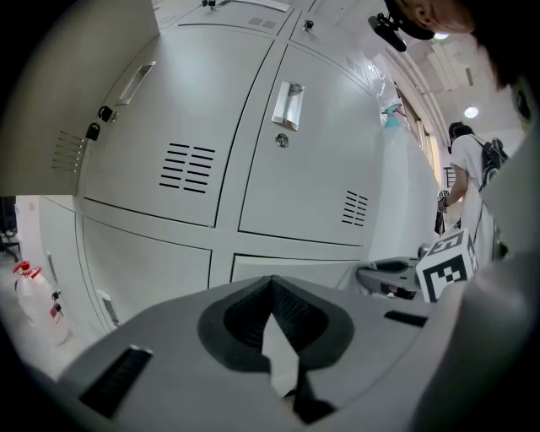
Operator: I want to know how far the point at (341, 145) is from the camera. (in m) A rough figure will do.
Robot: About 0.20m from the camera.
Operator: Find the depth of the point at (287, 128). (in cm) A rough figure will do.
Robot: About 17cm from the camera.
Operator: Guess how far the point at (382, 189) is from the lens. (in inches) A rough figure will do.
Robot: Approximately 10in.
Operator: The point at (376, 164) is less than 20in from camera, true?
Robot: Yes
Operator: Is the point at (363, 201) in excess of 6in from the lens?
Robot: Yes
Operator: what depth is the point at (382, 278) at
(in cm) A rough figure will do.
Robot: I'd say 15cm.
